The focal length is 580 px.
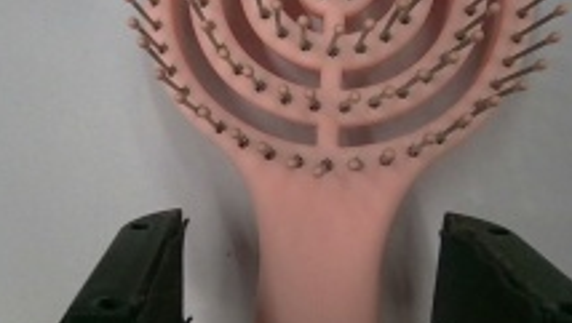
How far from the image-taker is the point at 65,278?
117mm

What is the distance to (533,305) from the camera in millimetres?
67

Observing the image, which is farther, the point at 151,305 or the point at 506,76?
the point at 506,76

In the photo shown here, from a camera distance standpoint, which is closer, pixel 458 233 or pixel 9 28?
pixel 458 233

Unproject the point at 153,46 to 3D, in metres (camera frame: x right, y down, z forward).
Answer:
(-0.024, -0.021, 0.107)

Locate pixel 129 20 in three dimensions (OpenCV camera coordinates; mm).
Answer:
(-30, -27, 112)

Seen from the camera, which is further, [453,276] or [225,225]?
[225,225]

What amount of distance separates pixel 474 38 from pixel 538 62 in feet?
0.056

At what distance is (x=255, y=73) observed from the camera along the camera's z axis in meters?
0.100

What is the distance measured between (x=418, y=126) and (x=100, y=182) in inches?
2.50

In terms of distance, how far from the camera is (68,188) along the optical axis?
0.385 feet

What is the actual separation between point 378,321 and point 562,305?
0.035m

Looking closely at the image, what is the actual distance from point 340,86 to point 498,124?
3.6 cm

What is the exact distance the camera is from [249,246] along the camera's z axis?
0.116m

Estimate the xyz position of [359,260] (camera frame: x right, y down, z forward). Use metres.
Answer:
(0.012, 0.016, 0.095)

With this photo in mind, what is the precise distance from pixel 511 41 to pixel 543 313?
0.056 metres

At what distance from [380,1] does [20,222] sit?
8.3 cm

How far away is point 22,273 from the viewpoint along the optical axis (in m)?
0.117

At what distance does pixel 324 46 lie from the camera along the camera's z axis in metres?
0.100

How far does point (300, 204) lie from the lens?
96 millimetres

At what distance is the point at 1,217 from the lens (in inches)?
4.63
